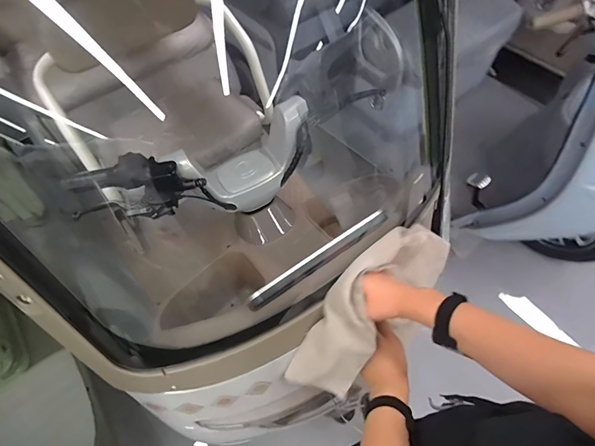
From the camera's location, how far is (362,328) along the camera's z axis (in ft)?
1.887

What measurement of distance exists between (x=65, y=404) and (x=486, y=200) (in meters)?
1.725

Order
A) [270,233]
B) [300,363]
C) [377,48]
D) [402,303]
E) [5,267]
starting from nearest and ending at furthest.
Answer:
[5,267]
[402,303]
[300,363]
[270,233]
[377,48]

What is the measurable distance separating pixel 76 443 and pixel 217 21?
1382 millimetres

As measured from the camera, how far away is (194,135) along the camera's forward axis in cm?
114.5

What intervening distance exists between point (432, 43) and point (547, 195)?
805 millimetres

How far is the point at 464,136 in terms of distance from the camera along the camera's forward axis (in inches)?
75.39

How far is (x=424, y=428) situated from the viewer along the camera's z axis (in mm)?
549

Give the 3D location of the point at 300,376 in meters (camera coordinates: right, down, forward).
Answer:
(0.003, 0.275, 0.629)

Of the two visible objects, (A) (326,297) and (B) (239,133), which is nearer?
(A) (326,297)

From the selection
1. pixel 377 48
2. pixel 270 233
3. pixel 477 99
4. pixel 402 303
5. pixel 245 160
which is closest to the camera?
pixel 402 303

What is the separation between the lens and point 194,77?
53.71 inches

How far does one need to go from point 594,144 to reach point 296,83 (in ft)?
2.411

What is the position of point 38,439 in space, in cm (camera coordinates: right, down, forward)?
(-81.2, 68.0, 103.8)

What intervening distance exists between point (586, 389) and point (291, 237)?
52.7 cm

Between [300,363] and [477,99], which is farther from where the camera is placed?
[477,99]

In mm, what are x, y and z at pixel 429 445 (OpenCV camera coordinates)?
(183, 313, 509)

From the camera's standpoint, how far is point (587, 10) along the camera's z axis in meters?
0.908

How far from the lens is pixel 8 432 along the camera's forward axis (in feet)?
3.212

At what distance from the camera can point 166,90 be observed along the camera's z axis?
1340 millimetres

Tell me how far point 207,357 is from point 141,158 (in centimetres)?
38.1

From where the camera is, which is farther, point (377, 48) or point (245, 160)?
point (377, 48)

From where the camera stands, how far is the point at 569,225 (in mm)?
1369
